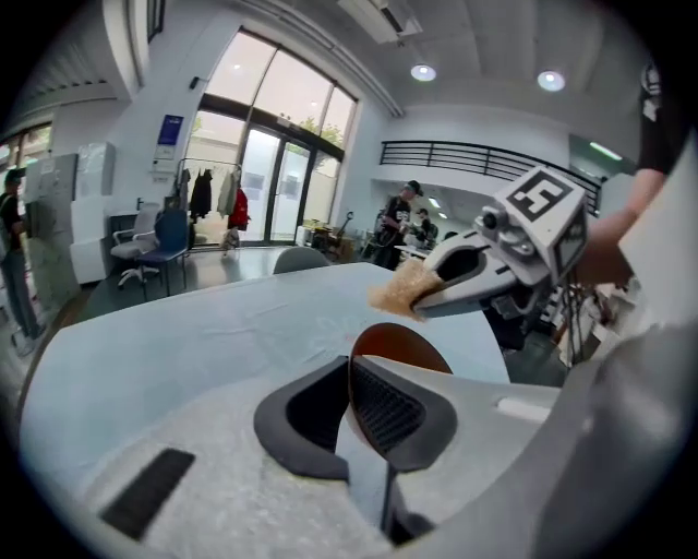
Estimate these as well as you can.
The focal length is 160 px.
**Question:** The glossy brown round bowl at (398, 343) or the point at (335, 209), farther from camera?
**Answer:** My answer is the point at (335, 209).

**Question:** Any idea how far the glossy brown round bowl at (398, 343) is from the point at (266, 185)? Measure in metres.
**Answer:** They're about 3.85 m apart.

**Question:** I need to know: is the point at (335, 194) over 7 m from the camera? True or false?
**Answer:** False.

